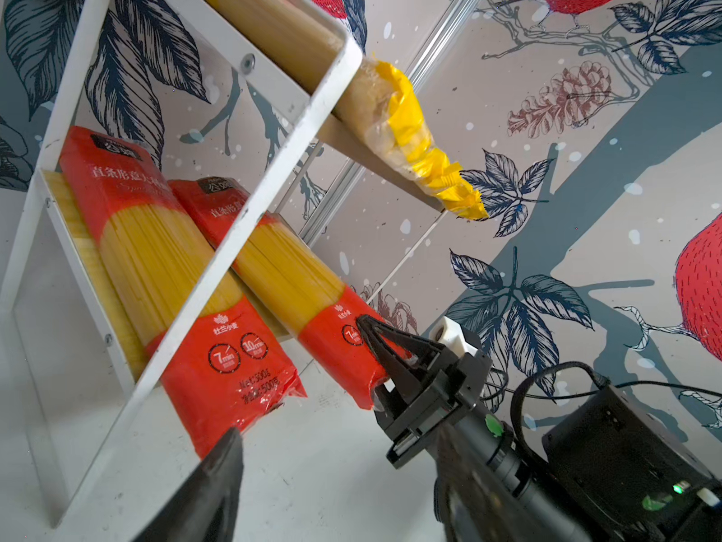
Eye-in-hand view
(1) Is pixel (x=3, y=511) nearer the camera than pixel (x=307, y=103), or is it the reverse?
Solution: pixel (x=307, y=103)
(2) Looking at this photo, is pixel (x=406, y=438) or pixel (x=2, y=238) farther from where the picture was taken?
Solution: pixel (x=2, y=238)
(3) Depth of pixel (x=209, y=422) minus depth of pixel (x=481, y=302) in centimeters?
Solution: -51.6
